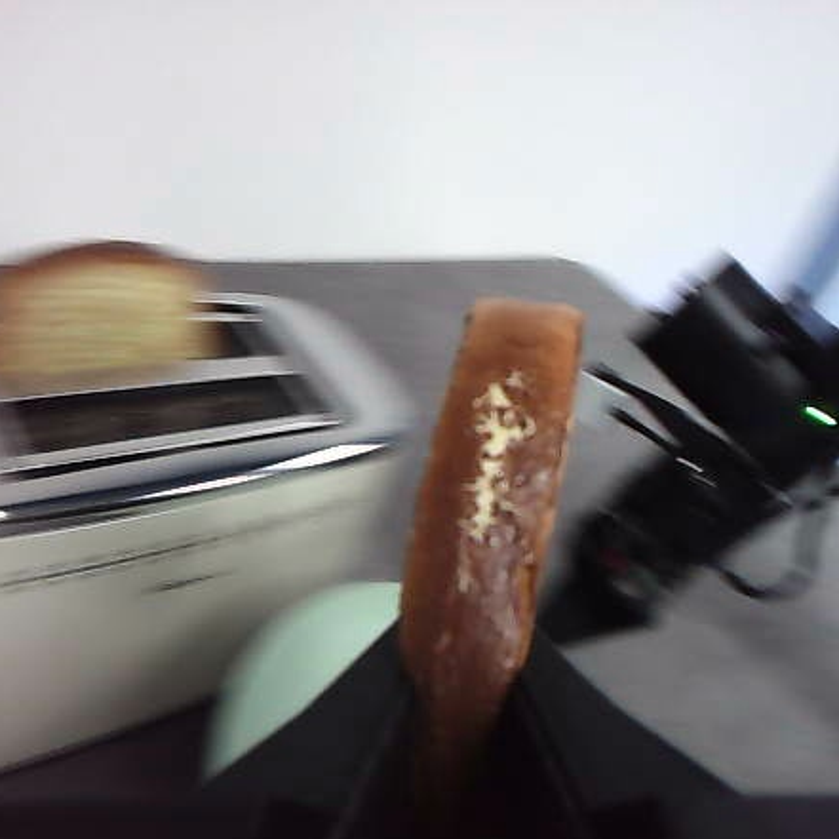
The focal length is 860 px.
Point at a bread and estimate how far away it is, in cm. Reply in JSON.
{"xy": [486, 508], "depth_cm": 9.7}
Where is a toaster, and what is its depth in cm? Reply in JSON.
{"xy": [67, 556], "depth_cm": 34.5}
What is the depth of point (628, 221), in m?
1.231
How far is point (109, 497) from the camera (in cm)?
34.2
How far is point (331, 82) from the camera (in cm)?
84.5
